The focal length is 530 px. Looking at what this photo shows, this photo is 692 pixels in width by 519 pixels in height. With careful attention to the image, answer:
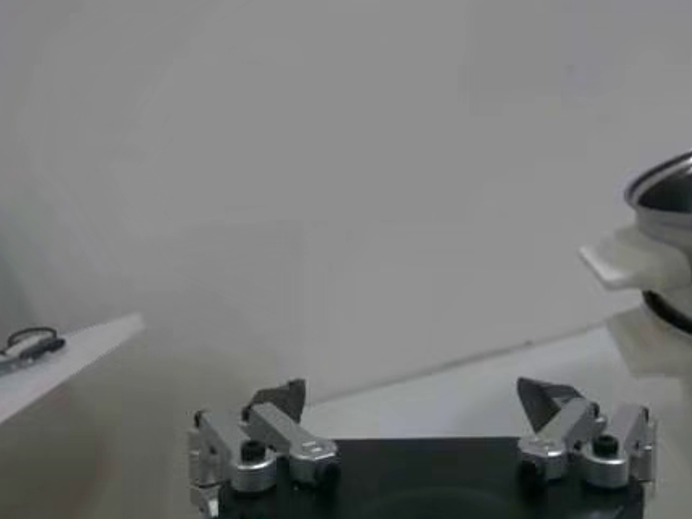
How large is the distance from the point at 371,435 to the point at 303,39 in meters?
0.47

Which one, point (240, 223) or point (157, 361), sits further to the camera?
point (157, 361)

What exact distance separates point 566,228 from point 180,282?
1.679 feet

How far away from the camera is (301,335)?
2.399 ft

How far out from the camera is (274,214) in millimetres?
694

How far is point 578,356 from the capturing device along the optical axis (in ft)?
1.99

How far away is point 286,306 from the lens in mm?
724

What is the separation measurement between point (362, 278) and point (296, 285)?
8.9 centimetres

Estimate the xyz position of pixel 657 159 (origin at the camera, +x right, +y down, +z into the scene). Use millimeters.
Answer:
(371, -119, 605)

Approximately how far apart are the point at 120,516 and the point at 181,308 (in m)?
0.38

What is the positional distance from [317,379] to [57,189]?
1.411 feet

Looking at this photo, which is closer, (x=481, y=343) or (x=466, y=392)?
(x=466, y=392)

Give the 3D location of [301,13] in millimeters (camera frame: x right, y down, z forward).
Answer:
(-51, -288, 629)

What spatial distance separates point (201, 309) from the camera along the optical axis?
0.74 m

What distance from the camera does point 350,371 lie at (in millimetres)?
733

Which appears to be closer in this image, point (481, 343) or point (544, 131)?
point (544, 131)

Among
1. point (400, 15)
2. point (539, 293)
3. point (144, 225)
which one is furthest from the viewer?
point (144, 225)

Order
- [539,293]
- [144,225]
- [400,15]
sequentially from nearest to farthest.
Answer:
[400,15] → [539,293] → [144,225]

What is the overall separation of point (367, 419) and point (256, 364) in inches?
7.51

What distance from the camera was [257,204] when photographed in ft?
2.28

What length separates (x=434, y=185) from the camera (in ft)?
2.15

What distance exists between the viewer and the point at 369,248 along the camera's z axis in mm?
686

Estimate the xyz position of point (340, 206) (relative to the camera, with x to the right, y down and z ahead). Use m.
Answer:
(-0.006, -0.067, 0.679)
